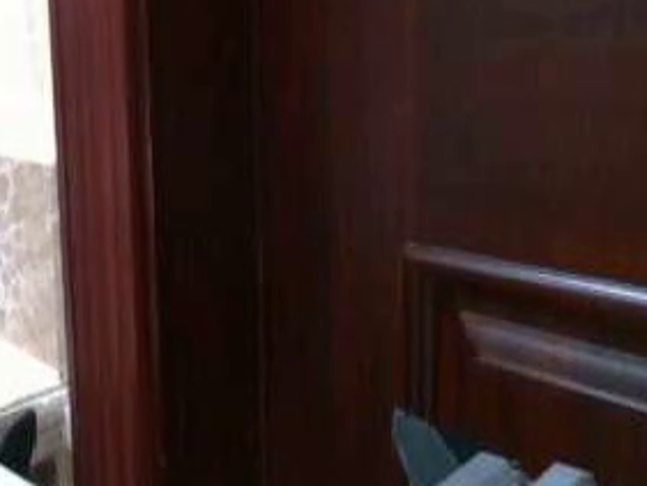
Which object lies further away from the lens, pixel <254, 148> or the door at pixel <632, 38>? Pixel <254, 148>.
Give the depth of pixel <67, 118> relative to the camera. 18.6 inches.
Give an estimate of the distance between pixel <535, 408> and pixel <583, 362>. 1.3 inches.
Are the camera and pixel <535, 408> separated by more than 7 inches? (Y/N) Y.
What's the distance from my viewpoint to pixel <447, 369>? 18.8 inches.
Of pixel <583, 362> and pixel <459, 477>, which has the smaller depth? Pixel <459, 477>.
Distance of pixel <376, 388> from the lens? 19.9 inches.
